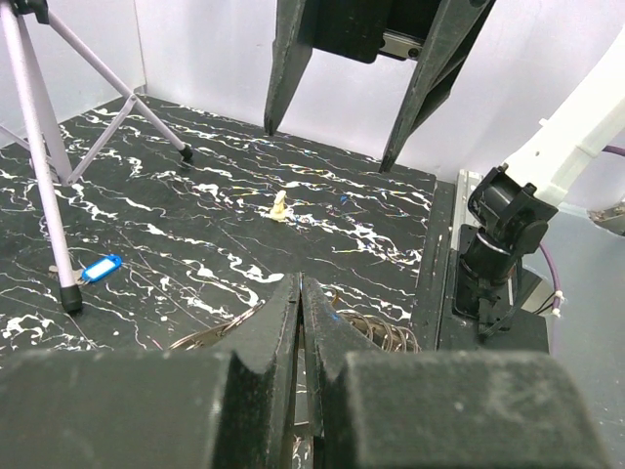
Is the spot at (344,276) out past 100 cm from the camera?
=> no
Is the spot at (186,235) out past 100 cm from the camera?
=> no
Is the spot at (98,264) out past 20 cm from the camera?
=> yes
